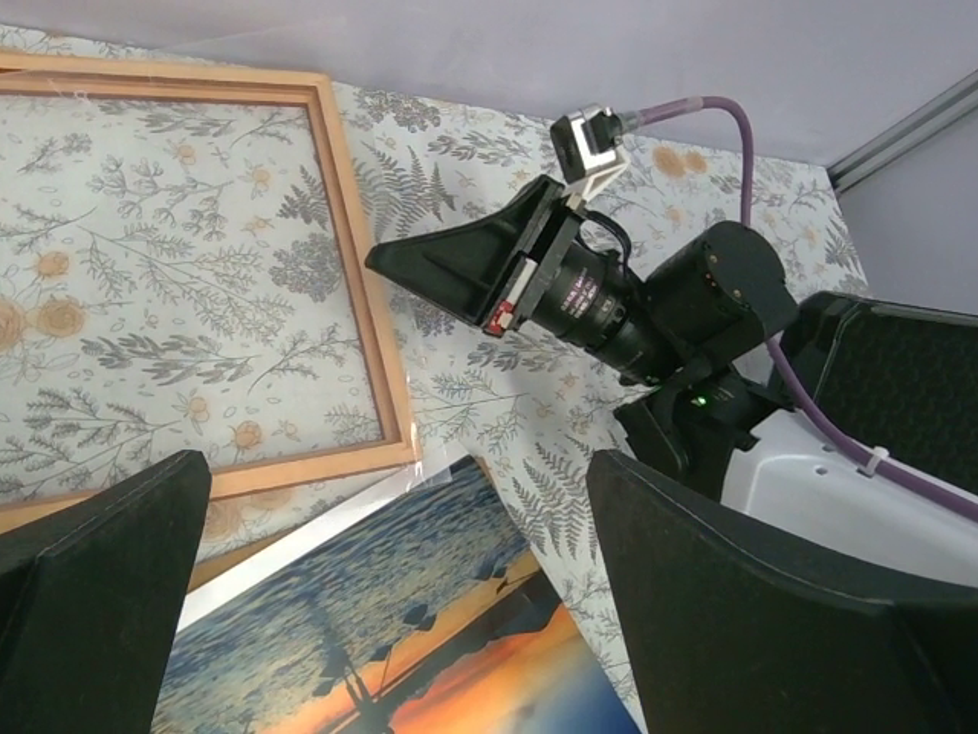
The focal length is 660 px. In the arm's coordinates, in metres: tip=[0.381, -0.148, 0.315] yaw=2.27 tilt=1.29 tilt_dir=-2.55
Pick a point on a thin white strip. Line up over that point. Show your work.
Thin white strip: at (387, 490)
Spot straight below the gripper: (237, 576)
Error right in the picture ~ 0.095 m
Error up in the picture ~ 0.061 m
Picture right, in the arm's axes = (cos(yaw), sin(yaw)) = (cos(2.27), sin(2.27)) = (-0.644, 0.765)
Picture up, in the arm's axes = (-sin(yaw), cos(yaw)) = (-0.765, -0.644)
Move = error right * picture right + error up * picture up = 0.095 * (-0.644, 0.765) + 0.061 * (-0.765, -0.644) = (-0.108, 0.033) m
Goal = tip + move = (0.381, -0.148) + (-0.108, 0.033) = (0.273, -0.115) m
Distance to move = sqrt((-0.108)**2 + 0.033**2) = 0.113 m
Lined up to begin with (within 0.02 m)? 0.113 >= 0.02, so no
